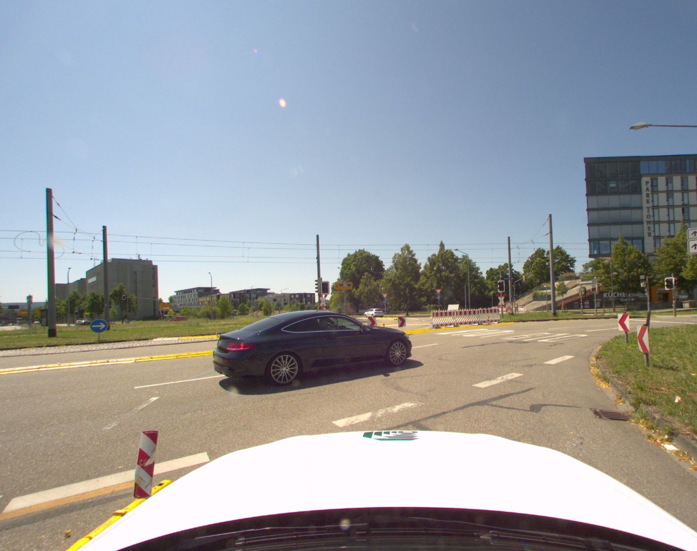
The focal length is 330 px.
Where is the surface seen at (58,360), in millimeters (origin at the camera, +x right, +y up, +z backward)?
(-9026, -2686, -11490)

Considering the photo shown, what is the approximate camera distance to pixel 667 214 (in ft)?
193

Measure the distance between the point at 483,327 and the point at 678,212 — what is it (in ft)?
228

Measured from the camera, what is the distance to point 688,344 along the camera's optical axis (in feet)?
27.1

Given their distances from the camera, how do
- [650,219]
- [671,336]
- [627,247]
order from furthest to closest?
[650,219] → [627,247] → [671,336]

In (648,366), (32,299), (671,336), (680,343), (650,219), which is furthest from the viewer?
(650,219)

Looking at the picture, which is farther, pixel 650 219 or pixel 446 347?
pixel 650 219

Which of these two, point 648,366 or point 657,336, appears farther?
point 657,336

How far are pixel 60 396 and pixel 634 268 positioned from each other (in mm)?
61008

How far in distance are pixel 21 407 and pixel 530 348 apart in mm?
11514

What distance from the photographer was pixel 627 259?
46.5 m

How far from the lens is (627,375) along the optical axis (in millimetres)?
5164

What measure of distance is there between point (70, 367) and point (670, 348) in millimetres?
15681

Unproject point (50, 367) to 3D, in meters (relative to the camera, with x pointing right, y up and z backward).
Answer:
(-7.67, -2.41, -9.52)

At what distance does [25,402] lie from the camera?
6.21 m

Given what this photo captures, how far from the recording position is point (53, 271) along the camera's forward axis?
22062 millimetres

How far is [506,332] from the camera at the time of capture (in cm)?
1558

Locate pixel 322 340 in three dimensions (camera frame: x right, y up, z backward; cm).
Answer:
(-50, -134, -697)

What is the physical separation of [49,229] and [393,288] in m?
45.3

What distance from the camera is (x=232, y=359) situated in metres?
6.08

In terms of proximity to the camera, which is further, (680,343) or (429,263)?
(429,263)

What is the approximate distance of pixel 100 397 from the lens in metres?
6.29

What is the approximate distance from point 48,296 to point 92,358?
14027mm
